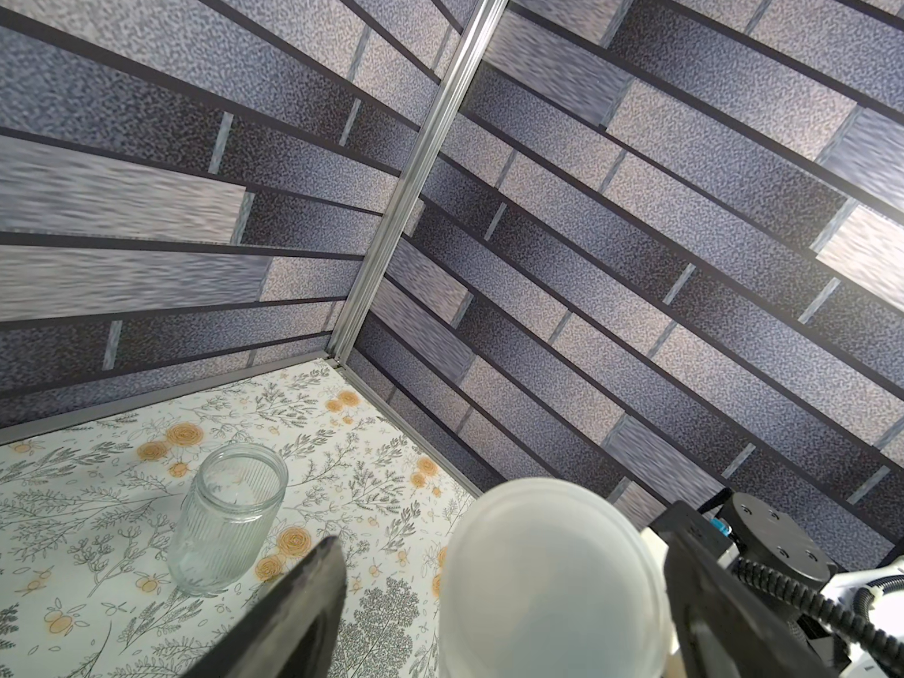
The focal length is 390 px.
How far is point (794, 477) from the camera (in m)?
0.606
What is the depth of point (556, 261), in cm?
69.2
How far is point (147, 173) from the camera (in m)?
0.422
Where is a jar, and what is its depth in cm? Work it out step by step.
Pixel: (238, 486)
Endpoints: (184, 501), (265, 537)
Size in pixels = sqrt((265 - 184)^2 + (537 - 501)^2) = 89 px
True size: about 7.8 cm
Depth = focal length * true size / size in pixels = 390 * 7.8 / 89 = 34.2 cm
